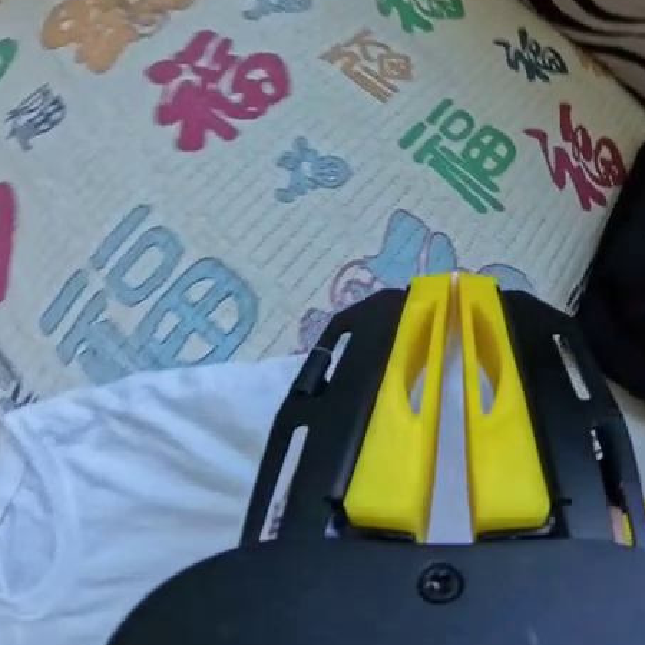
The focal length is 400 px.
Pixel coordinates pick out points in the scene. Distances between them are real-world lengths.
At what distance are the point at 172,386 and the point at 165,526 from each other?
0.103 meters

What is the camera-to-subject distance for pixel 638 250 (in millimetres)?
247

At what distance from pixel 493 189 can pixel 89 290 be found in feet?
1.140

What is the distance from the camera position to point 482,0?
353 millimetres

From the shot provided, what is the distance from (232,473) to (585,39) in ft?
1.899

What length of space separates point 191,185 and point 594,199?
37.4cm

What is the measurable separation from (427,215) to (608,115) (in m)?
0.277

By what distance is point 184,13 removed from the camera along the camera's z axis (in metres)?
0.340

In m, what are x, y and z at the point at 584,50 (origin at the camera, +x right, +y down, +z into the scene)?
(0.303, -0.337, 0.346)

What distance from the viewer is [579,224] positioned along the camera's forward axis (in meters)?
0.316

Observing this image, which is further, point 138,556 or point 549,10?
point 549,10

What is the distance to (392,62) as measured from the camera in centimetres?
33.5

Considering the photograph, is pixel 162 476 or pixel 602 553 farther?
pixel 162 476

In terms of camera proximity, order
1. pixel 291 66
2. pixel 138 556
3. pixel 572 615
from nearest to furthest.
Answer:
pixel 572 615 < pixel 138 556 < pixel 291 66

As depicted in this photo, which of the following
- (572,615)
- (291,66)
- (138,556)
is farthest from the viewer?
(291,66)

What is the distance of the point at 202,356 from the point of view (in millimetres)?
295

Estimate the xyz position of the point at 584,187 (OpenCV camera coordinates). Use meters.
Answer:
(0.254, -0.133, 0.323)

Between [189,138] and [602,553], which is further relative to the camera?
[189,138]

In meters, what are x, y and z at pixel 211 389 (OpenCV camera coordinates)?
(-0.080, 0.048, 0.291)

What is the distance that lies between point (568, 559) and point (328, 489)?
41mm

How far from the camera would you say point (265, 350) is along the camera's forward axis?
295 millimetres

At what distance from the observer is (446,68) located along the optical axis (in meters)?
0.337

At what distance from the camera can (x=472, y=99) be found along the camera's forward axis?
1.089ft
